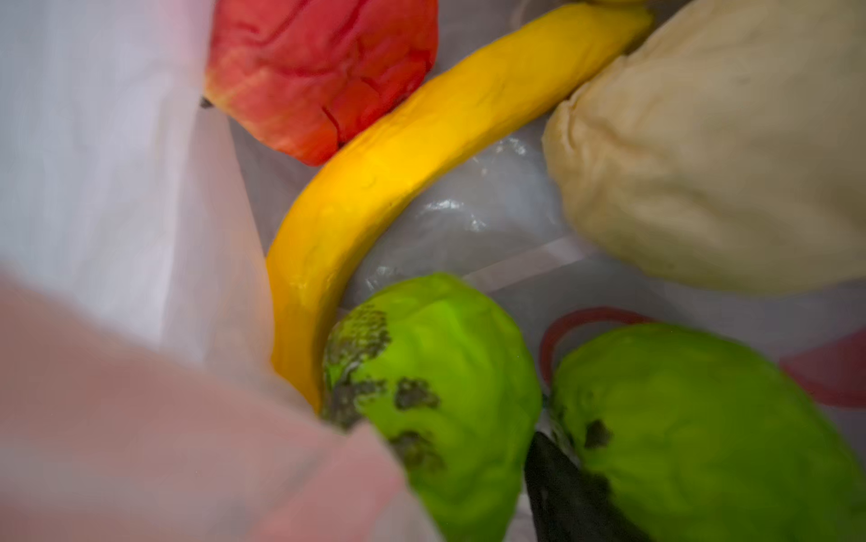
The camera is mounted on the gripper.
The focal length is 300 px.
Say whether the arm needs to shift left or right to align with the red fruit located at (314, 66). Left
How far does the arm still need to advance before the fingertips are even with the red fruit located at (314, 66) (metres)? 0.027 metres
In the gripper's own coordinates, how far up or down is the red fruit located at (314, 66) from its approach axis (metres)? 0.096 metres up
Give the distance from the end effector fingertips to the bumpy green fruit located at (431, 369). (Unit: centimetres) 3.7 centimetres
